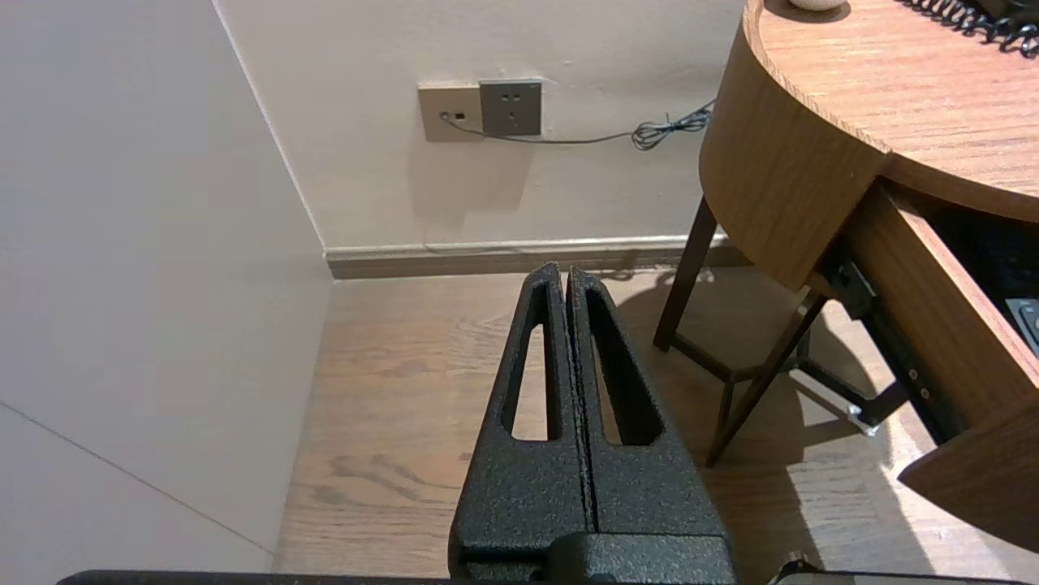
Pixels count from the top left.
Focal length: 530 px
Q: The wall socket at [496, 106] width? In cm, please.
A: About 7 centimeters.
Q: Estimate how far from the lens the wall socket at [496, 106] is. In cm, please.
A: About 76 centimeters.
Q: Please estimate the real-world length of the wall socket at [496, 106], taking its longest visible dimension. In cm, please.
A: About 18 centimeters.
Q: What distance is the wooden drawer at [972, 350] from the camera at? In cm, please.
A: About 33 centimeters.
